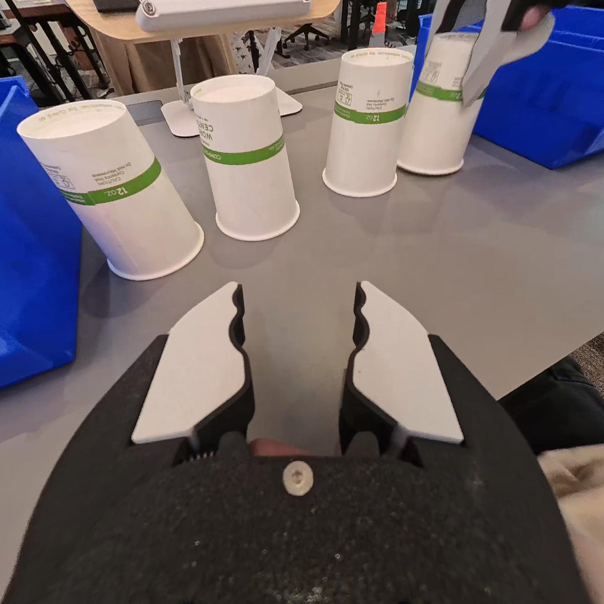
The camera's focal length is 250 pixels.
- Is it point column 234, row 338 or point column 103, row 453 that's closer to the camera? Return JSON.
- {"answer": "point column 103, row 453"}
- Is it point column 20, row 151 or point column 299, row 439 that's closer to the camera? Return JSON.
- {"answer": "point column 299, row 439"}
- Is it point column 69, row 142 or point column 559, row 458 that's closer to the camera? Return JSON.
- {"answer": "point column 69, row 142"}
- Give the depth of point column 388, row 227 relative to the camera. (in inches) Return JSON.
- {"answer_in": 10.0}
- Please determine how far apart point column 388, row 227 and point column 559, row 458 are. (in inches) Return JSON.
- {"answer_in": 10.1}
